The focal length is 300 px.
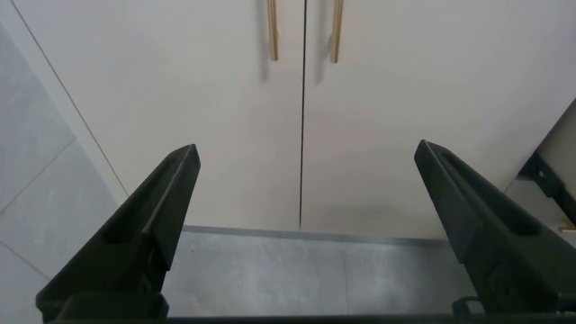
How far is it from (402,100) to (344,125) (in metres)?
0.100

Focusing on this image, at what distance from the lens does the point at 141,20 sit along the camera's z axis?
1.270ft

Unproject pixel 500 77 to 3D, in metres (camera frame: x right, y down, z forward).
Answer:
(0.311, -0.127, 0.423)

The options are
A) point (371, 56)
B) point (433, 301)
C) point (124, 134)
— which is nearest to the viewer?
point (371, 56)

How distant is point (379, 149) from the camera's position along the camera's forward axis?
536 millimetres

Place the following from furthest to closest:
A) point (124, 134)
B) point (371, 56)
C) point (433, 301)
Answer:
point (433, 301) > point (124, 134) > point (371, 56)

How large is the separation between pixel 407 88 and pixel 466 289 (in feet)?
2.009

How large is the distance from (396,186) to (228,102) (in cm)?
37.9

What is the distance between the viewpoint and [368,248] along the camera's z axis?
2.735 feet

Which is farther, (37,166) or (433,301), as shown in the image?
(433,301)

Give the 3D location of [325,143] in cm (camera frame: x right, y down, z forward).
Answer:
(6.6, -3.8, 53.0)

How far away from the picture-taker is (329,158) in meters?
0.557

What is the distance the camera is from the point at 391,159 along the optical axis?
55.1 centimetres

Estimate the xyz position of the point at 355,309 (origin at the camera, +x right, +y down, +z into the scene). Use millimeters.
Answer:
(165, 364, 724)

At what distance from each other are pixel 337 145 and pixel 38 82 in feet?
1.655

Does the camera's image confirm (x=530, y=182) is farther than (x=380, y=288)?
No

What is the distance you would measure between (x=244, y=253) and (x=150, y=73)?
1.822 feet

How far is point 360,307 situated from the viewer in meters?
0.729

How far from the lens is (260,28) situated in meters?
0.390

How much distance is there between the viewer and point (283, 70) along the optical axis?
0.433m

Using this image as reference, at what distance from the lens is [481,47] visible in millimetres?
393

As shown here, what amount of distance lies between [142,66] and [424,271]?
81.6 centimetres

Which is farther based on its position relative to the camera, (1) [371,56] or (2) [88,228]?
(2) [88,228]
